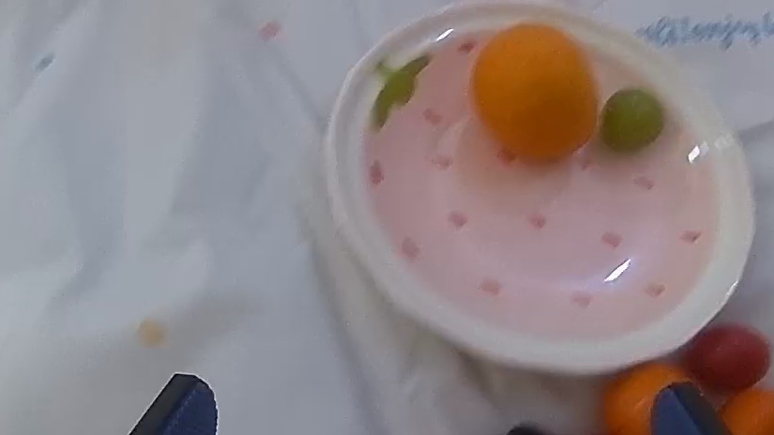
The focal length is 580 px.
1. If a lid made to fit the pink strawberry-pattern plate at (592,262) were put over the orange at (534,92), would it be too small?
no
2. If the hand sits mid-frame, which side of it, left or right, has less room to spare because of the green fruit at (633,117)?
right
